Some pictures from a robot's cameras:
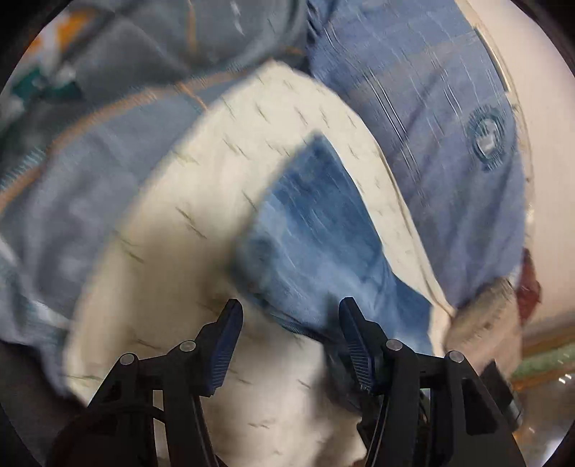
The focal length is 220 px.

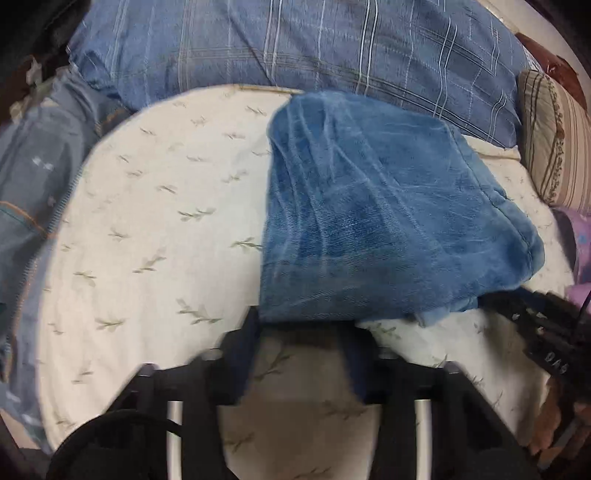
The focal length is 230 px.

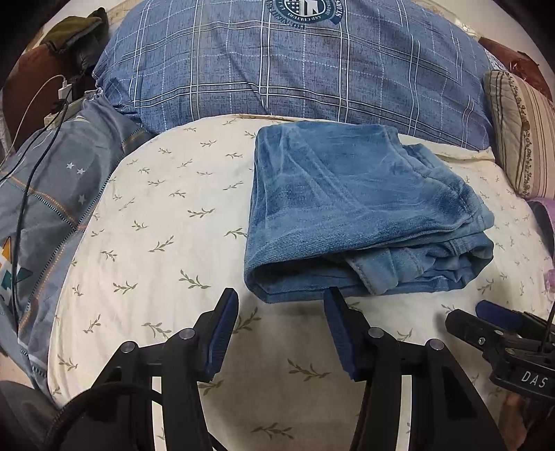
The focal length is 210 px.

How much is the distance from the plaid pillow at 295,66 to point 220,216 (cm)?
about 39.5 cm
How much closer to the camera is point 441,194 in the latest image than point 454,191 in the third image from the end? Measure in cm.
21.9 cm
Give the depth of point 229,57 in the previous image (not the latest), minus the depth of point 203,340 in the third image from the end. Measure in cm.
15.8 cm
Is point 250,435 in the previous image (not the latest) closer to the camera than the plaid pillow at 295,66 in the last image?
yes
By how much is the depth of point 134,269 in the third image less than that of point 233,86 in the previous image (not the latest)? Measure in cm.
7.4 cm
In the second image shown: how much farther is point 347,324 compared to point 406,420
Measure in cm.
about 5.3 cm
